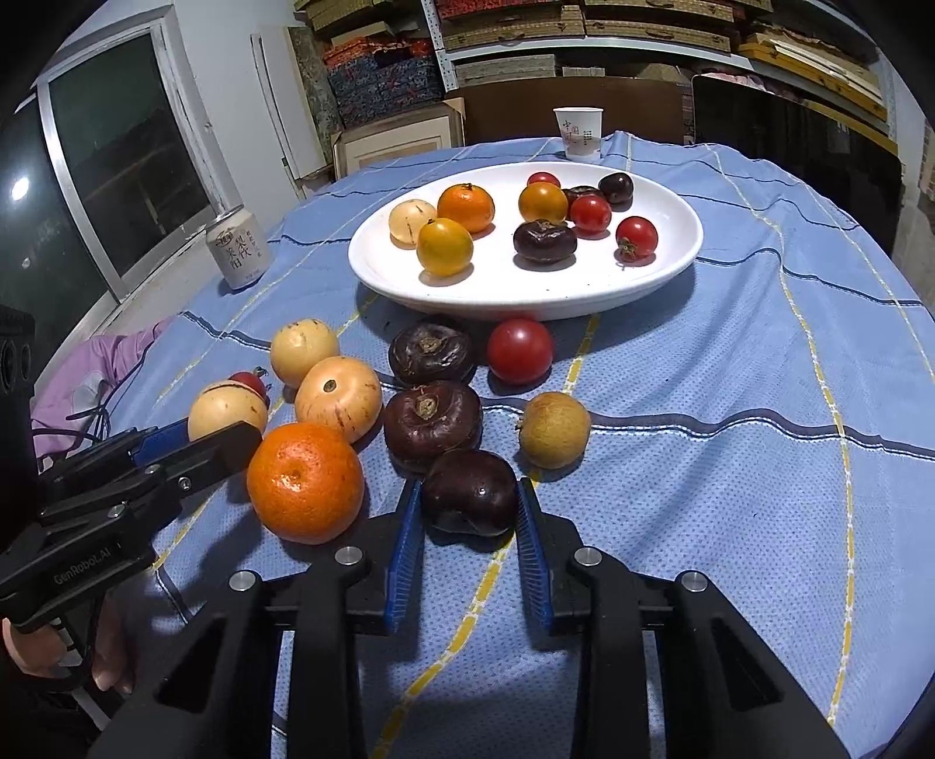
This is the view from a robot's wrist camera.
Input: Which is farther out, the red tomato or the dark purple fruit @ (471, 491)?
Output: the red tomato
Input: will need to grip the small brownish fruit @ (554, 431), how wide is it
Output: 2.6 centimetres
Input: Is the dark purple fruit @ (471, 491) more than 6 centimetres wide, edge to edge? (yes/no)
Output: no
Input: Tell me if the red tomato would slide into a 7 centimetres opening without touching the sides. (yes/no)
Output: yes
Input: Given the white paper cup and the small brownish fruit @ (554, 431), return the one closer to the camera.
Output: the small brownish fruit
